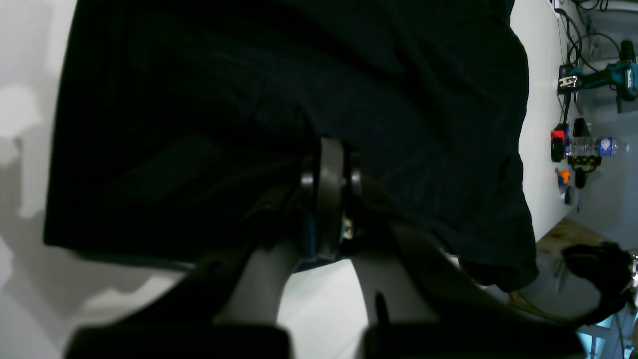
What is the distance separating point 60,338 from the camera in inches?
5.69

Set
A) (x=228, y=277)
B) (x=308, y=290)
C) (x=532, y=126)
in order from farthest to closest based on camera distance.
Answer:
(x=532, y=126), (x=308, y=290), (x=228, y=277)

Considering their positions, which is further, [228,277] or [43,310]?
[43,310]

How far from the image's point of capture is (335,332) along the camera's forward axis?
0.858ft

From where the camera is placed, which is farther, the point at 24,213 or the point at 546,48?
the point at 546,48

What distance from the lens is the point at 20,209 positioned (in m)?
0.132

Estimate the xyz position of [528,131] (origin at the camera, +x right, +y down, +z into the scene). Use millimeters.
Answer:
(490, -121, 645)

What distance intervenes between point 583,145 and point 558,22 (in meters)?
0.456

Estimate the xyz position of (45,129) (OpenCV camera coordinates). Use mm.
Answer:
(-137, -26, 130)

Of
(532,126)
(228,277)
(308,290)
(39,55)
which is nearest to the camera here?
(228,277)

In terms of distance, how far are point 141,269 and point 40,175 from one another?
0.229 ft

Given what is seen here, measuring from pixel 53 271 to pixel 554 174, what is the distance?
113.6cm

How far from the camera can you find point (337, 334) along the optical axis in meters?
0.263

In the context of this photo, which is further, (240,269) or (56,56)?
(56,56)

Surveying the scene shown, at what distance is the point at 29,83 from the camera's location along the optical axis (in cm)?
12.8

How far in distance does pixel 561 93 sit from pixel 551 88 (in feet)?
0.402

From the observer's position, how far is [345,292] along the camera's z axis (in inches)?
10.36

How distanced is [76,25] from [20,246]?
11.4cm

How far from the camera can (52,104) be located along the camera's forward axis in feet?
0.425

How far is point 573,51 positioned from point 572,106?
0.709 feet

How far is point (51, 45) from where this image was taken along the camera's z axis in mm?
131

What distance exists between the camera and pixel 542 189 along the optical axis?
30.18 inches

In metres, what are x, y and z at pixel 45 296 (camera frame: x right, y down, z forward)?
(-0.148, 0.060, 0.140)
